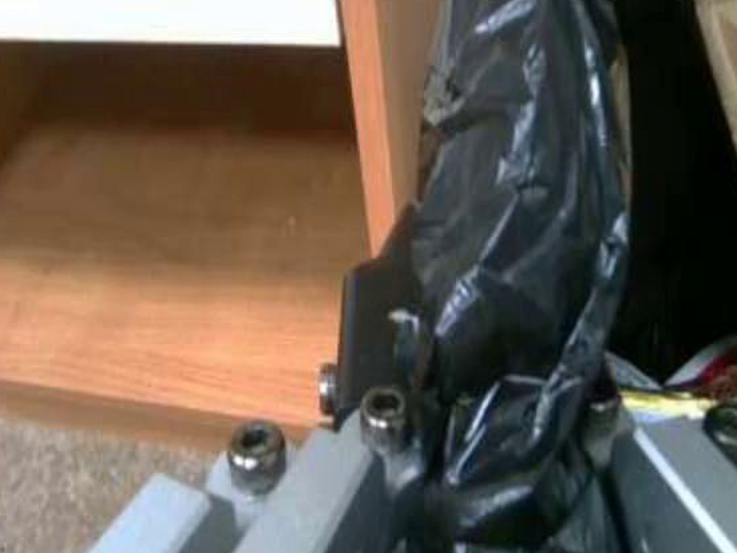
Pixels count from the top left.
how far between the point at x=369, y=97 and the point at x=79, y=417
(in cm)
approximately 33.1cm
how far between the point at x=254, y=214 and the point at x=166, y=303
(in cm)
approximately 8.0cm
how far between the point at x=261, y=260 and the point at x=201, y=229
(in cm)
approximately 5.5cm
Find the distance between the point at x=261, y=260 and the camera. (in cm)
approximately 45.8cm
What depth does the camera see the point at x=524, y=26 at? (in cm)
approximately 12.0cm
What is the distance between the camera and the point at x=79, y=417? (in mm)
approximately 464mm
